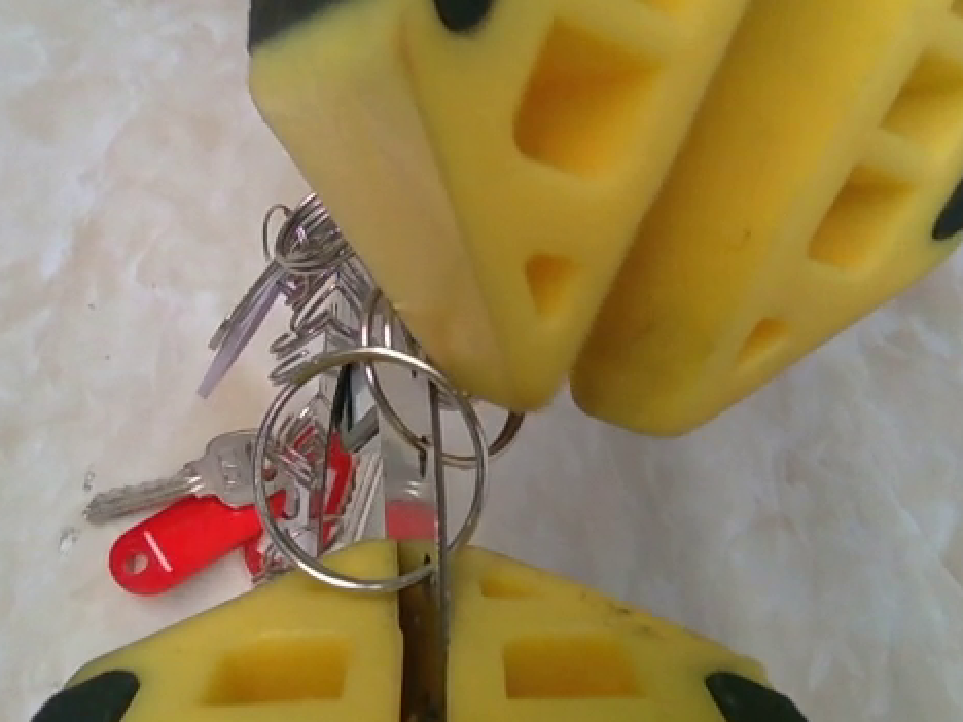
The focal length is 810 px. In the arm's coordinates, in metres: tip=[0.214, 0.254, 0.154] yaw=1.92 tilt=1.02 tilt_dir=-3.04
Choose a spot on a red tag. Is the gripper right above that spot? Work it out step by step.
Red tag: pixel (171, 546)
Going straight down, the gripper lands at: (224, 673)
Offset right in the image ≈ -0.018 m
Offset up in the image ≈ 0.029 m
Image right, in the arm's axes = (cos(yaw), sin(yaw)) = (cos(1.92), sin(1.92)) = (-0.342, 0.940)
Image up, in the arm's axes = (-sin(yaw), cos(yaw)) = (-0.940, -0.342)
Move = offset right × image right + offset up × image up = -0.018 × (-0.342, 0.940) + 0.029 × (-0.940, -0.342) = (-0.021, -0.027) m
Goal = tip + move = (0.214, 0.254) + (-0.021, -0.027) = (0.193, 0.227) m
Length of the move = √((-0.021)² + (-0.027)²) = 0.034 m
Lined up (within 0.02 m)? 0.034 ≥ 0.02, so no
